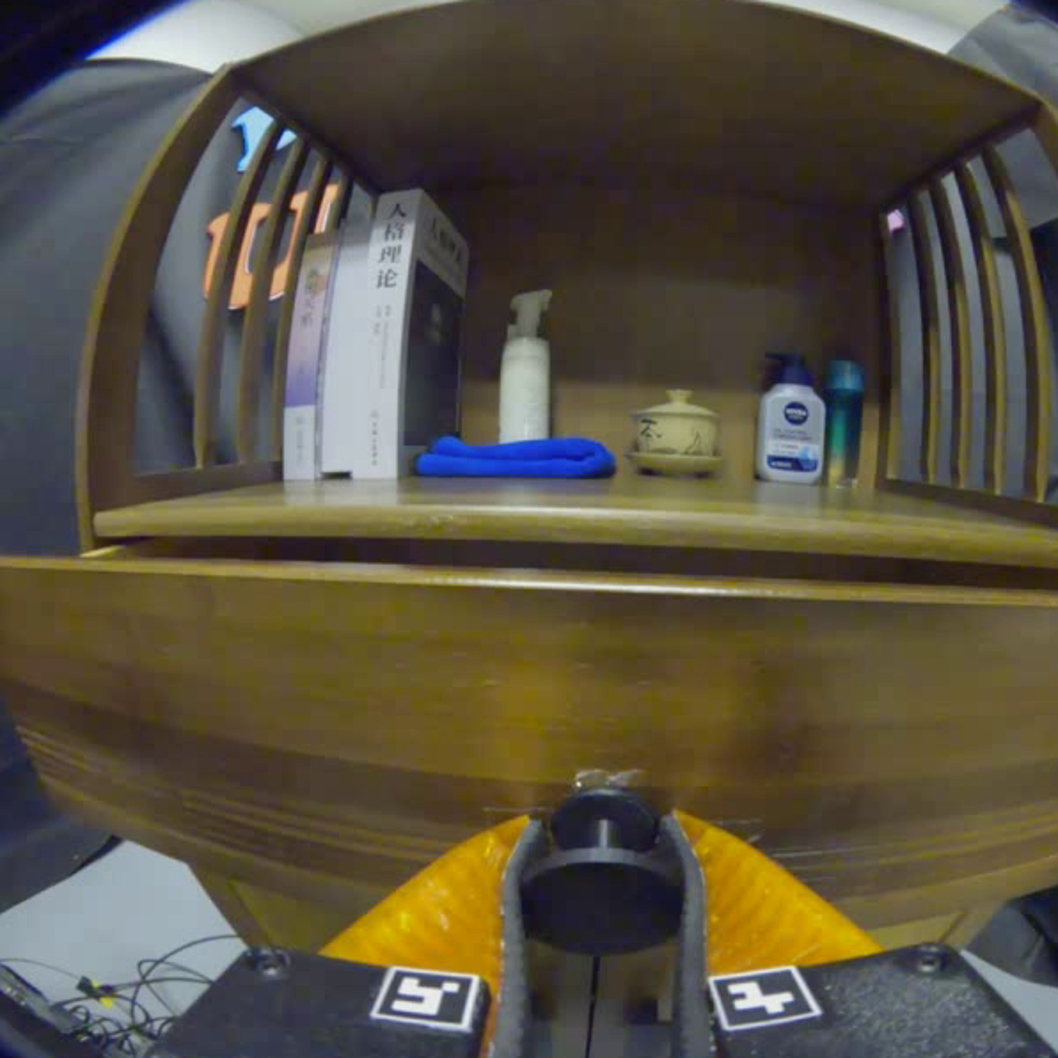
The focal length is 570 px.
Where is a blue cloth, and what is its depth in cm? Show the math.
Location: (567, 457)
Edge pixels: (421, 455), (613, 458)
Span in the image = sqrt((613 - 421)^2 + (458 - 455)^2) = 192 px
Real span ≈ 14.0 cm
Distance from the camera = focal length * real span / span in the image = 570 * 14.0 / 192 = 41.6 cm
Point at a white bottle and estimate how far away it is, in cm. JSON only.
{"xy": [528, 350], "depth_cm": 46.1}
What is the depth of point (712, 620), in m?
0.133
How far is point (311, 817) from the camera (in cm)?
14.9
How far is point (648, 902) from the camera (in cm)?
10.1
